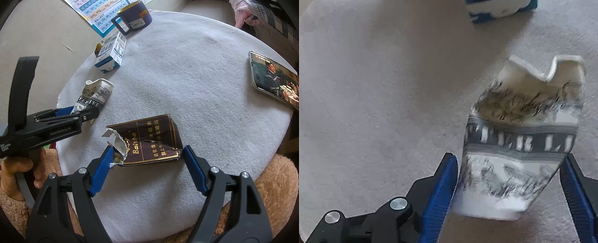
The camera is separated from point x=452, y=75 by 16 cm.
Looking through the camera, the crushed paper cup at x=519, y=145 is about 10 cm away.
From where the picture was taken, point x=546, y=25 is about 15 cm away.
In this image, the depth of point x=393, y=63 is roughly 18 cm.
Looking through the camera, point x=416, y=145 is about 16 cm away.
